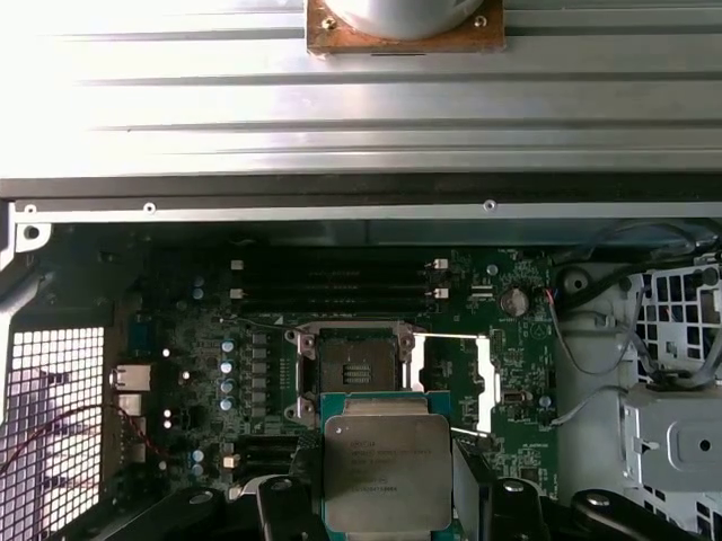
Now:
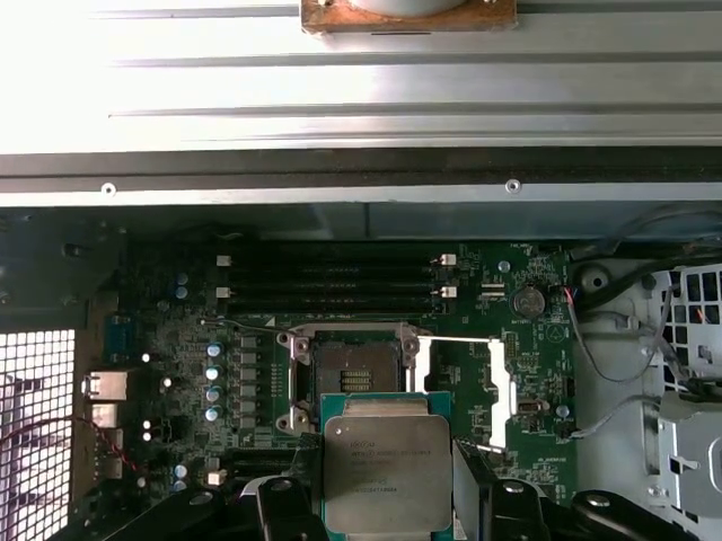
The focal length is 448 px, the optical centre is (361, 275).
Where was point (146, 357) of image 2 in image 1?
[166, 352]
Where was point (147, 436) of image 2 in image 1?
[167, 424]
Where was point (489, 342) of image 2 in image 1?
[476, 338]
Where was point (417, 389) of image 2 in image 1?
[414, 383]
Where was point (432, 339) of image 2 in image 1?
[426, 336]
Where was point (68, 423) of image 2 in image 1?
[98, 411]
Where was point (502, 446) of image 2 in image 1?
[488, 431]
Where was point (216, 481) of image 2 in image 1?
[230, 464]
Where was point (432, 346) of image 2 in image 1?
[426, 342]
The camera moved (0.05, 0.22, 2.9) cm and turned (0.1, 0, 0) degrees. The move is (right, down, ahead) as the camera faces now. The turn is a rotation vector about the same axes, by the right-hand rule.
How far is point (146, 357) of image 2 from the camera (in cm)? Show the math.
In image 1: (166, 352)
Lens distortion: small
With the camera's turn undone = (166, 352) rotated by (-0.1, 0, 0) degrees = (166, 353)
Disparity in x = 166 − 146 = 20 px
Pixels from centre = 166 − 361 = -195 px
Depth = (focal length × move right − pixels from centre × move ahead) / disparity = (448 × 0.05 − (-195) × 2.9) / 20 = (22.4 − (-565.5)) / 20 = 587.9 / 20 = 29.4 cm
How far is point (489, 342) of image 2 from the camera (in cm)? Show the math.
In image 1: (476, 338)
Lens distortion: small
With the camera's turn undone = (476, 338) rotated by (-0.1, 0, 0) degrees = (476, 339)
Disparity in x = 476 − 489 = -13 px
Pixels from centre = 476 − 361 = 115 px
Depth = (focal length × move right − pixels from centre × move ahead) / disparity = (448 × 0.05 − 115 × 2.9) / (-13) = (22.4 − 333.5) / (-13) = -311.1 / (-13) = 23.9 cm
